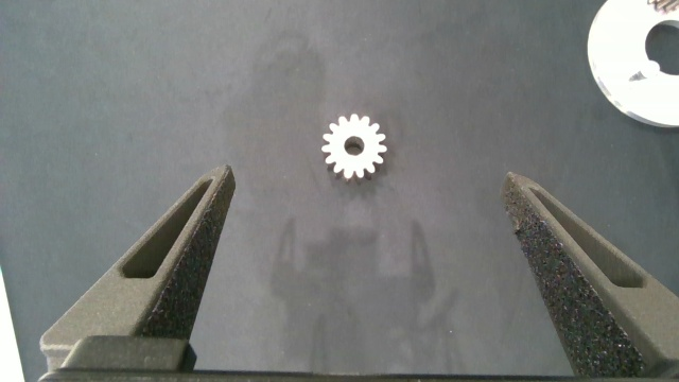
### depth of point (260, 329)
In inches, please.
Estimated at 11.2 inches.

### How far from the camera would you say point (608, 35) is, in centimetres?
Approximately 30.4 centimetres.

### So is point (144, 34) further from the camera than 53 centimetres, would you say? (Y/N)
N

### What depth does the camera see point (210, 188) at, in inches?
It's about 4.2 inches away.

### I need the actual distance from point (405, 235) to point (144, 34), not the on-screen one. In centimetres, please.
approx 29.3 centimetres

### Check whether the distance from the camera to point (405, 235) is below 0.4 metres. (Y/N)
Y

